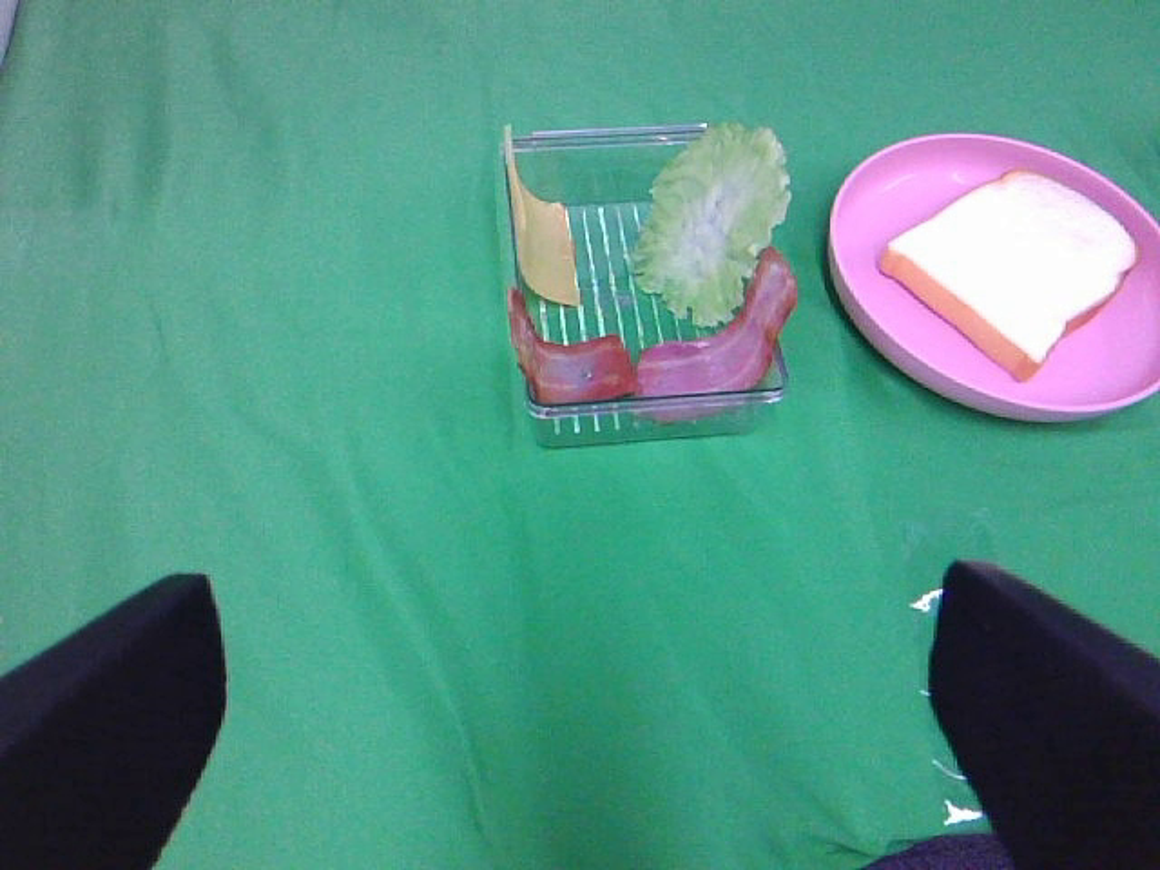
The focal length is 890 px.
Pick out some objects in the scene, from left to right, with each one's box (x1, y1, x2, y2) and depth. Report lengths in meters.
- clear plastic tray: [498, 123, 788, 448]; 0.566 m
- yellow cheese slice: [504, 125, 580, 306]; 0.542 m
- red bacon slice: [508, 288, 636, 404]; 0.499 m
- green lettuce leaf: [633, 123, 790, 326]; 0.519 m
- red bacon slice: [636, 246, 798, 397]; 0.484 m
- pink plate: [828, 134, 1160, 420]; 0.513 m
- white bread slice: [879, 170, 1138, 381]; 0.528 m

